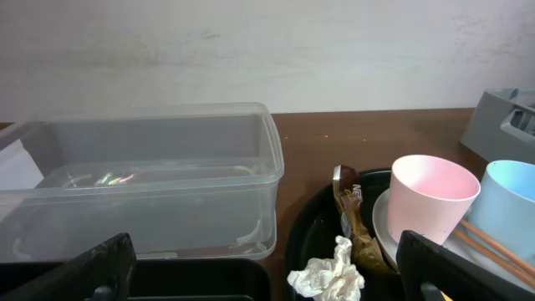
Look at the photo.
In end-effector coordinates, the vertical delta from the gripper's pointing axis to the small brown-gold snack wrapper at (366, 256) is 12.6 cm down.
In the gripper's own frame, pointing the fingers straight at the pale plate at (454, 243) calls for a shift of 20.8 cm right and 15.2 cm down.
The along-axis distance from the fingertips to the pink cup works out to 17.5 cm.
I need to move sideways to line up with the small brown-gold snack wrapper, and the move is 9.2 cm right.
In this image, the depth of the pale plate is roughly 29.9 cm.
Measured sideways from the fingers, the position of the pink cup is 18.3 cm right.
